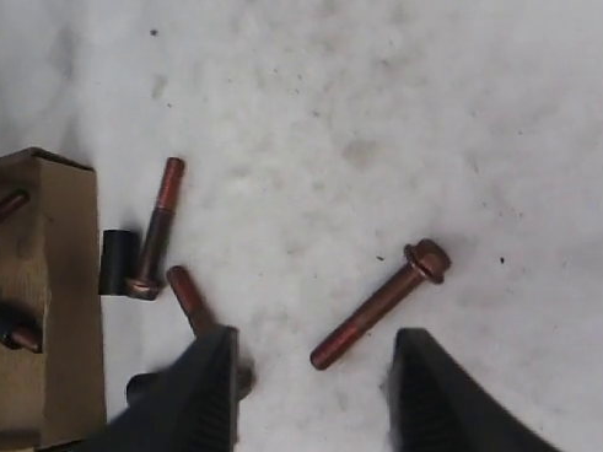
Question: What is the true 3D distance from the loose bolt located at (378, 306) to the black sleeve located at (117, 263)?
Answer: Around 144 millimeters

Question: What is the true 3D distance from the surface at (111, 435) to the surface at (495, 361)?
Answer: Around 179 millimeters

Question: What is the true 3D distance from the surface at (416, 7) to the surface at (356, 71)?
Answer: Around 37 millimeters

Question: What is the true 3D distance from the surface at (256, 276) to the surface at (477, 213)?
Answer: Around 107 millimeters

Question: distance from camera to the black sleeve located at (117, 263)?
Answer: Around 313 millimeters

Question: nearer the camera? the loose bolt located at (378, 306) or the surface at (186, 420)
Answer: The surface at (186, 420)

